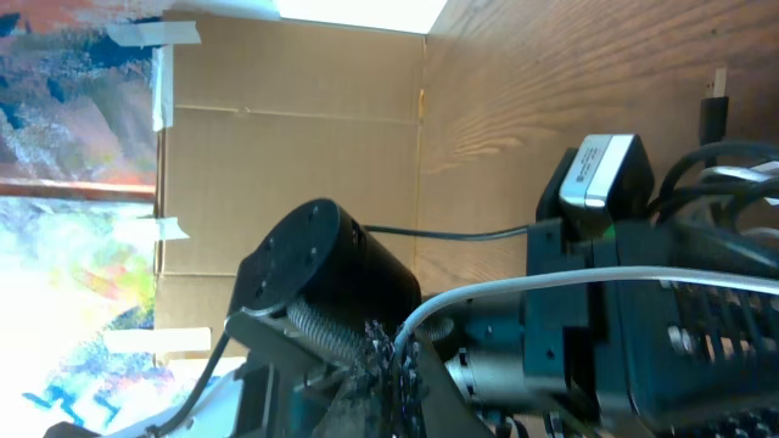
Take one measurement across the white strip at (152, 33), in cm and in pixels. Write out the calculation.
Physical size ≈ 18.4 cm
Edges: (109, 36), (196, 31)
Size in pixels = √((196 − 109)² + (36 − 31)²) = 87 px
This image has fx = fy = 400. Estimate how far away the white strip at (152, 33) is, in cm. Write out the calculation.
Distance = focal length × physical size / size in pixels = 400 × 18.4 / 87 = 84.6 cm
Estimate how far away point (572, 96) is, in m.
0.37
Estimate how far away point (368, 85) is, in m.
0.94
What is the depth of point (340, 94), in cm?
92.8
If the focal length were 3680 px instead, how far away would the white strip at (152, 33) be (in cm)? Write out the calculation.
Distance = focal length × physical size / size in pixels = 3680 × 18.4 / 87 = 778.3 cm
